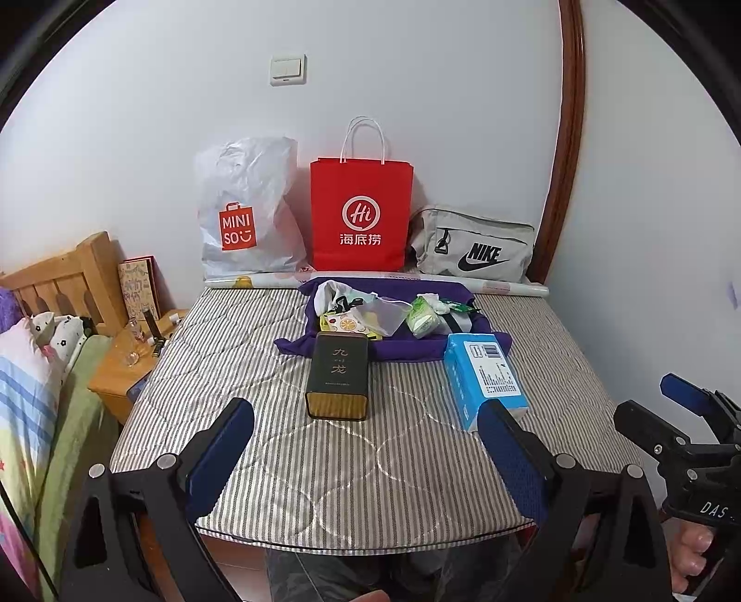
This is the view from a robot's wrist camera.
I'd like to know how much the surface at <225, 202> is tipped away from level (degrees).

79

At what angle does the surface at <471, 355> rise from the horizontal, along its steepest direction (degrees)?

2

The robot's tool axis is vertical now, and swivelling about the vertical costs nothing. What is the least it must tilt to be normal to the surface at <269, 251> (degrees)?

85

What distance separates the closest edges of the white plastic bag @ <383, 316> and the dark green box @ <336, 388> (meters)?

0.063

